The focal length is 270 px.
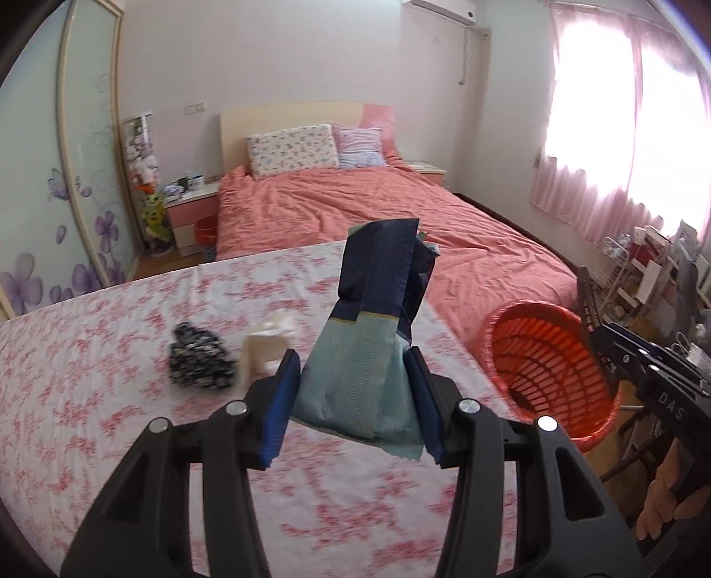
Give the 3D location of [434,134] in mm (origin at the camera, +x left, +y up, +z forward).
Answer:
(-831, 1616, 2406)

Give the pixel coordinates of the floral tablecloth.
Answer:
(110, 400)

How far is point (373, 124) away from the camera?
79.72 inches

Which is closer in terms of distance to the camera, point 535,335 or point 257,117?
point 535,335

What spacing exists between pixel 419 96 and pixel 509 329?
257.1 centimetres

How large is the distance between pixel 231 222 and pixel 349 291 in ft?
4.154

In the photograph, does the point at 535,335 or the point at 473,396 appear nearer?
the point at 473,396

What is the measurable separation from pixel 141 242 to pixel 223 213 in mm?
1170

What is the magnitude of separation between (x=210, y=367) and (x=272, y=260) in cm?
24.5

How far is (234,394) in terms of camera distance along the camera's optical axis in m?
0.248

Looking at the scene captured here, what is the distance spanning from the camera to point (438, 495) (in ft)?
0.578

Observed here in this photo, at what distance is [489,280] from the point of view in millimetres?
847

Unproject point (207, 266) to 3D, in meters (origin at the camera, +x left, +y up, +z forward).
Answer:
(0.253, 0.041, 0.424)

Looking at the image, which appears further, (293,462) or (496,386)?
(496,386)

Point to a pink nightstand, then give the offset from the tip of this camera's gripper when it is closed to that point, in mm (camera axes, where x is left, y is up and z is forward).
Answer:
[190,214], offset (1119, 562, 1458)

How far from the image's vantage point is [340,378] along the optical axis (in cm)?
9.7

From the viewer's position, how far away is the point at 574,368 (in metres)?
0.364

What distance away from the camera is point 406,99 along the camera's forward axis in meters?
2.067

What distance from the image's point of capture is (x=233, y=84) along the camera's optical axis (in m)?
1.463
